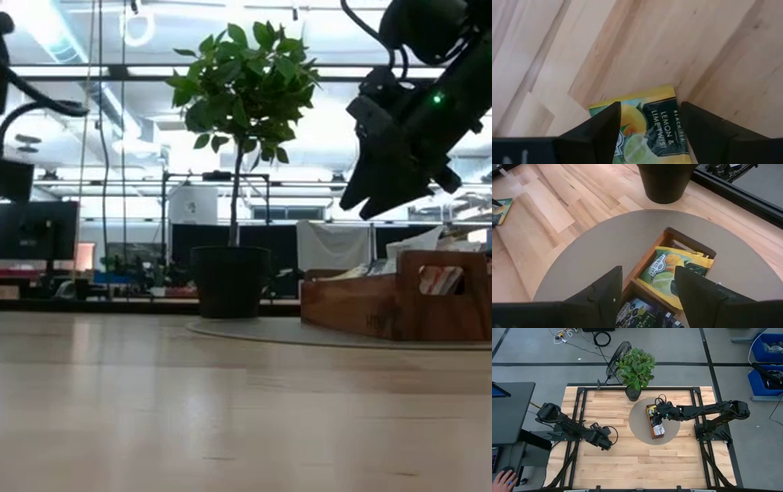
How far sideways must you move the gripper to be aligned with the sachet-filled tray at pixel x=642, y=266 in millimeters? -> left by 3
Is the sachet-filled tray at pixel x=642, y=266 still farther away than 96 millimeters along the line the tool tip is pointing? Yes or no? -> no
